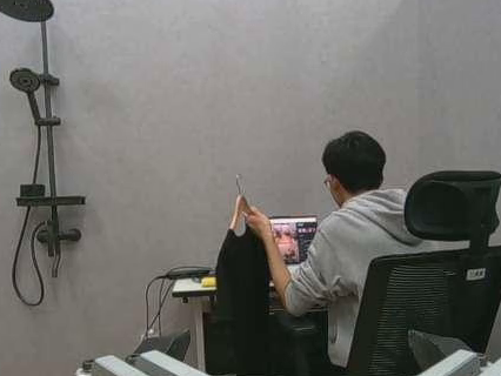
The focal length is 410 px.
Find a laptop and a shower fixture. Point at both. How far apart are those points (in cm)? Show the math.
Laptop: pixel (292, 239), depth ≈ 195.7 cm
Shower fixture: pixel (51, 160), depth ≈ 186.6 cm
Difference across the image ≈ 117.0 cm
Depth difference = 195.7 - 186.6 = 9.1 cm
Total distance = √(difference across the image² + depth difference²) = √(117.0² + 9.1²) = 117.4 cm
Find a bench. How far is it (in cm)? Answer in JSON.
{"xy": [191, 289], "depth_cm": 162.7}
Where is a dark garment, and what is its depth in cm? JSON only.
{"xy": [242, 302], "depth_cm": 128.1}
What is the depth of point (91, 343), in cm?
198.6
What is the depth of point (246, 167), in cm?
207.5
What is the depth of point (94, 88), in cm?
193.3
